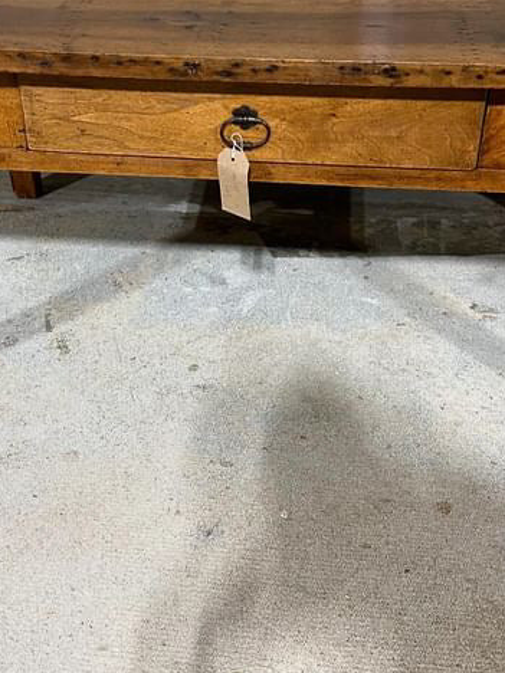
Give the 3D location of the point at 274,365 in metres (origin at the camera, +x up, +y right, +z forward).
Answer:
(-0.06, 0.04, 1.90)

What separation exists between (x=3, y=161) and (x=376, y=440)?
2.69 feet

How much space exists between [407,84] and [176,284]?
37.9 inches

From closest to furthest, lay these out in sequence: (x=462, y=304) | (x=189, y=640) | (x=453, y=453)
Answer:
(x=189, y=640) < (x=453, y=453) < (x=462, y=304)

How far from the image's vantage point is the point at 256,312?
2043mm

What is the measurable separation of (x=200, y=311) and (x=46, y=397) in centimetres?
40

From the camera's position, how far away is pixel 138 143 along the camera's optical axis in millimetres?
1480

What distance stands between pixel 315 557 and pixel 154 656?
0.29m

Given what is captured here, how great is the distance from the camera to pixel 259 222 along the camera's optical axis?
2.38 meters

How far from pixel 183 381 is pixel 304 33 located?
0.76 m

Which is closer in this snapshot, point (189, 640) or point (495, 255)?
point (189, 640)

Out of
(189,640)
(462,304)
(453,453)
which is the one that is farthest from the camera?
(462,304)

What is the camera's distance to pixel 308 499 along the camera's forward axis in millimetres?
1615

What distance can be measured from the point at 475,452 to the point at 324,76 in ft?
2.50

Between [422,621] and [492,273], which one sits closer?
[422,621]

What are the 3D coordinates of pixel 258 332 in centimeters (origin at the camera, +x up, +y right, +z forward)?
(1, 1, 199)

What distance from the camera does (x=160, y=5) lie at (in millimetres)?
1493

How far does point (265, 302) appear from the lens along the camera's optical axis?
2.08m

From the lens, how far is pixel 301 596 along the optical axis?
146 centimetres

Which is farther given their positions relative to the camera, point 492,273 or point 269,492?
point 492,273

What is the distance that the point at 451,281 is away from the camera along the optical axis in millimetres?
2145

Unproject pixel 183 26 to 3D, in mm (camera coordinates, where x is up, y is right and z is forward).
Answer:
(477, -106, 1408)

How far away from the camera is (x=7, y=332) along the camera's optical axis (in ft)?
6.52
